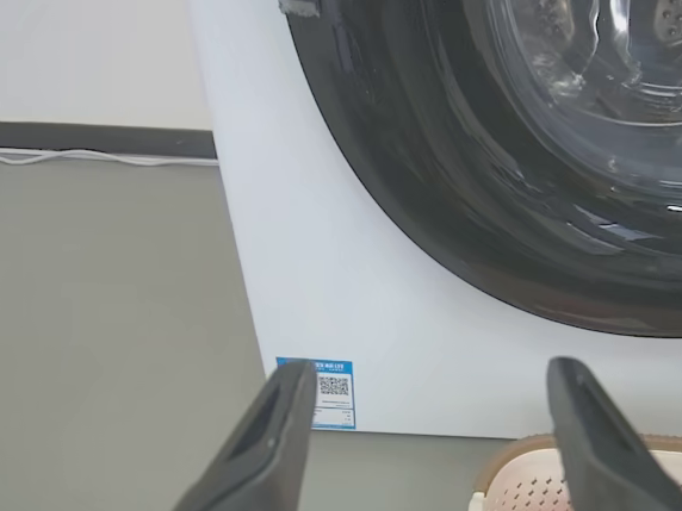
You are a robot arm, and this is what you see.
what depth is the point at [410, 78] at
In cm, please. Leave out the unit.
36
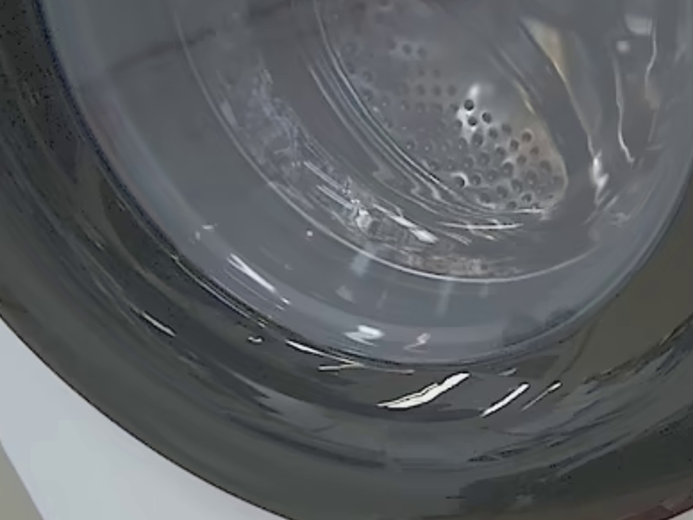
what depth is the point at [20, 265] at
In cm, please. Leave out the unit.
52
